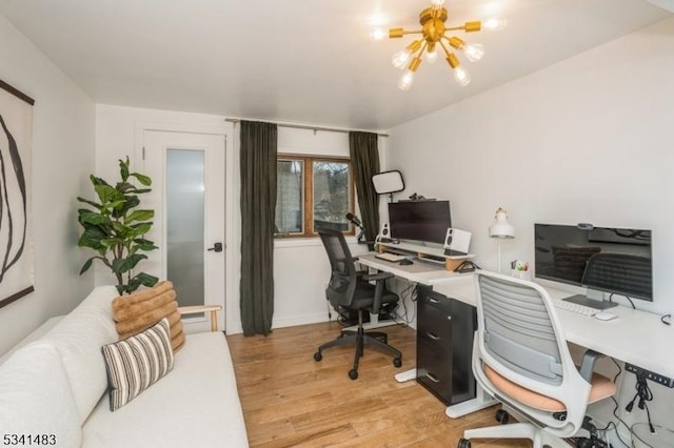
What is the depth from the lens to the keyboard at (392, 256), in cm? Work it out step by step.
Opposite edges: (375, 254), (403, 259)
Actual size across the line of sight ~ 28.5 cm
Size in the image = sqrt((403 - 375)**2 + (259 - 254)**2) = 28 px
Focal length ~ 330 px
Depth = focal length * actual size / size in the image = 330 * 28.5 / 28 = 335.9 cm
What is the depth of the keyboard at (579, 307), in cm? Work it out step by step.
Opposite edges: (554, 302), (596, 314)
Actual size across the line of sight ~ 23.2 cm
Size in the image = sqrt((596 - 554)**2 + (314 - 302)**2) = 44 px
Depth = focal length * actual size / size in the image = 330 * 23.2 / 44 = 174.0 cm
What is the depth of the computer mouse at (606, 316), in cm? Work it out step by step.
Opposite edges: (592, 316), (618, 316)
Actual size across the line of sight ~ 12.9 cm
Size in the image = 618 - 592 = 26 px
Depth = focal length * actual size / size in the image = 330 * 12.9 / 26 = 163.7 cm
